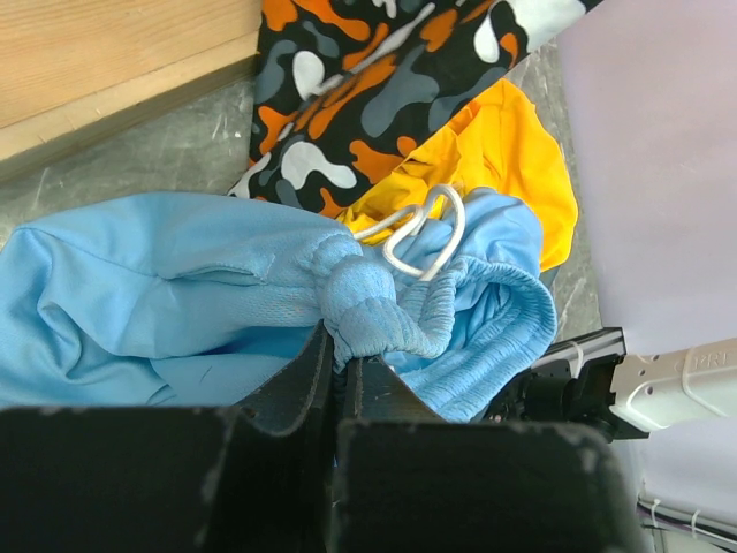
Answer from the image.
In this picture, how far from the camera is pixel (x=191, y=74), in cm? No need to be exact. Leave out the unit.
32

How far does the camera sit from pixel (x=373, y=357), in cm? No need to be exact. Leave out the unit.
11

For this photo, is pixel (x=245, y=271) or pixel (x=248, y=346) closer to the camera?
pixel (x=245, y=271)

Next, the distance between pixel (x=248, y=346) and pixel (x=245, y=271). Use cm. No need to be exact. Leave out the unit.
5

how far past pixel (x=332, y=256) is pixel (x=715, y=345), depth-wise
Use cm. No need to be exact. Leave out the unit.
24

